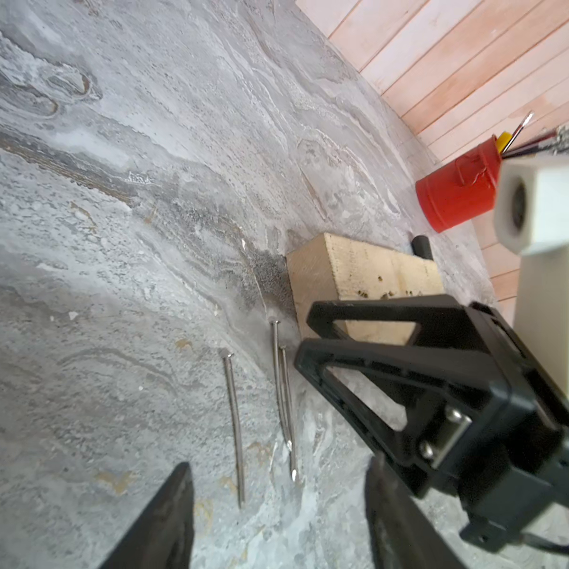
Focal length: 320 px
Question: Which way should I jog the tool to line it up with the wooden block located at (339, 267), left or right?
Answer: I'd say right.

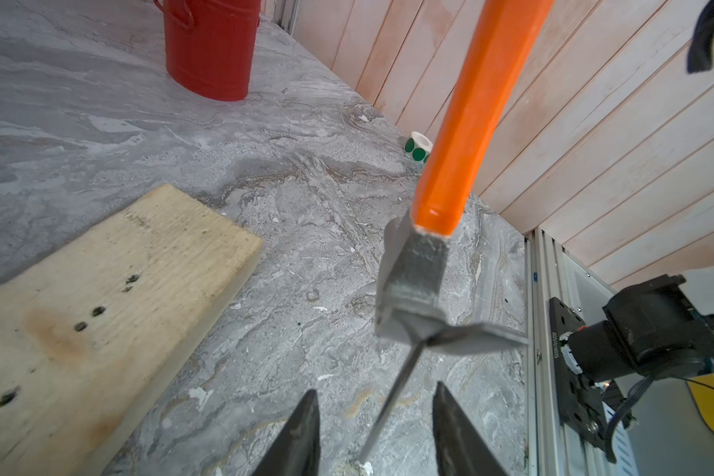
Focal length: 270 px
Question: Which way should I jog the tool to line it up with the pale rectangular wooden block located at (89, 380), left or right?
Answer: I'd say left.

